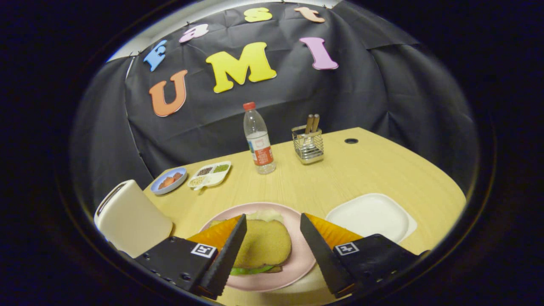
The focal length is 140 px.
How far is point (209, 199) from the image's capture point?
1.089 feet

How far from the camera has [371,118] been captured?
0.688 meters

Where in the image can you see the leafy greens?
(250, 271)

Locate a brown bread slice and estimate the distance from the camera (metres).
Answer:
[263,244], 0.137 metres

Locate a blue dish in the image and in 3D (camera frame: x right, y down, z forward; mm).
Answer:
[169,180], at (-436, 118, 424)

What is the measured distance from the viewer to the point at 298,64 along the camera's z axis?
1.908 feet

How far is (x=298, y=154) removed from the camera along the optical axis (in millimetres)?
446

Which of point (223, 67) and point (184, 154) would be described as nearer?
point (223, 67)

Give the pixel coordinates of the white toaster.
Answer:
(131,219)

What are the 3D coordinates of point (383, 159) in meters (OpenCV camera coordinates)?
(0.334, 0.014, 0.324)

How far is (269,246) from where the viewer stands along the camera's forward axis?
0.132 m

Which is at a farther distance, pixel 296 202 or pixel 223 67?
pixel 223 67

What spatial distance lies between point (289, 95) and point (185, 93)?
0.619 metres

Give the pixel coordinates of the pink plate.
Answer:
(297, 259)

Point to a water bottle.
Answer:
(258, 140)

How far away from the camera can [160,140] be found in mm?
644

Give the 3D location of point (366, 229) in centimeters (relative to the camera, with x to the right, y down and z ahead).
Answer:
(14.2, 13.2, 14.7)

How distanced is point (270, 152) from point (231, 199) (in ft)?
0.603

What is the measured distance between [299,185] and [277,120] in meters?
0.496

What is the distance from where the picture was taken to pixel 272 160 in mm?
409

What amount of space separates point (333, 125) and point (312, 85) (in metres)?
0.299

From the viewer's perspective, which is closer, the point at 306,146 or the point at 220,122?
the point at 306,146

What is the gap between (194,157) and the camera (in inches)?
28.86
